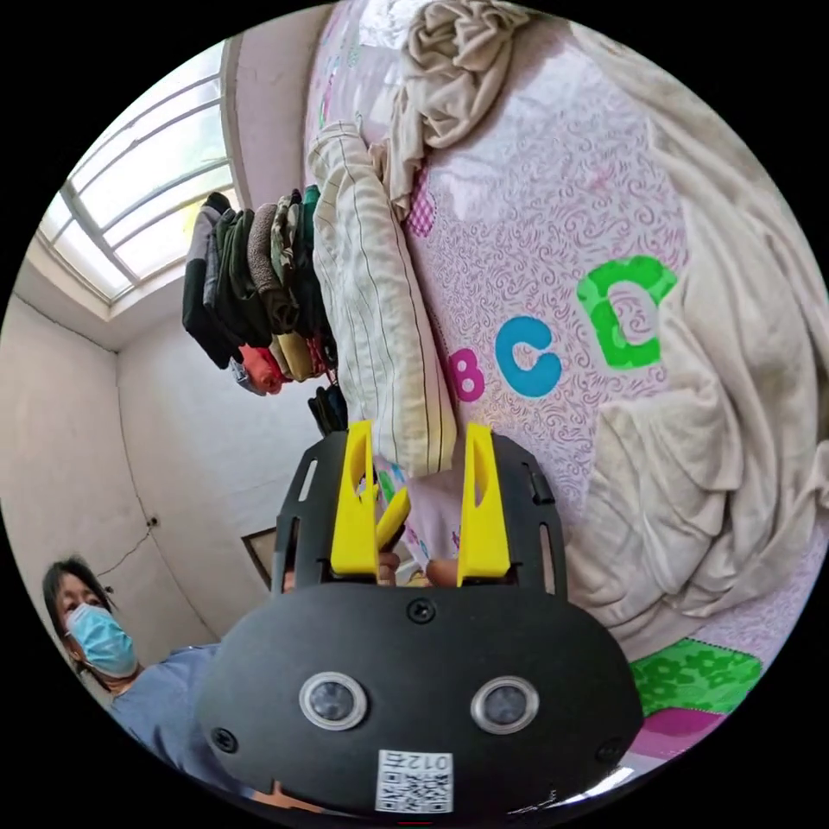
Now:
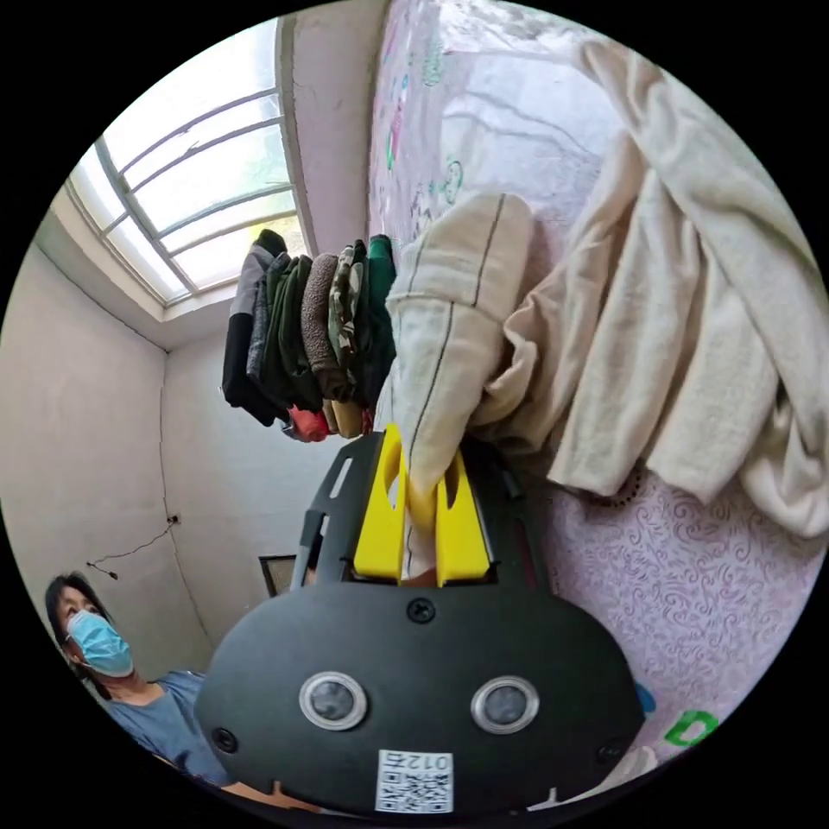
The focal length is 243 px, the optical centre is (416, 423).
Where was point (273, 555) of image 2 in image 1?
[255, 532]
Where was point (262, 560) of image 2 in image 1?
[244, 539]
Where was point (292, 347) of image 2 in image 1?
[241, 278]
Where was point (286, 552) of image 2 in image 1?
[267, 525]
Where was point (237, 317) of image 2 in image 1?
[193, 262]
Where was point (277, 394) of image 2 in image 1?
[231, 325]
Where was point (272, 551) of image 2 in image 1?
[253, 528]
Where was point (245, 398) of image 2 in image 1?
[203, 329]
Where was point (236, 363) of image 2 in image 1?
[194, 297]
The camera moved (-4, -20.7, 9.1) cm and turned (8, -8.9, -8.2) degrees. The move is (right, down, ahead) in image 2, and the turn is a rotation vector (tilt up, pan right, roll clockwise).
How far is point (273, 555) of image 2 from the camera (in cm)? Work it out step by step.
Same point in image 1: (255, 532)
Lens distortion: too large to triangulate
Depth ≈ 246.1 cm
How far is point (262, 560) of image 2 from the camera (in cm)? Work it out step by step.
Same point in image 1: (244, 539)
Lens distortion: too large to triangulate
Depth ≈ 243.3 cm
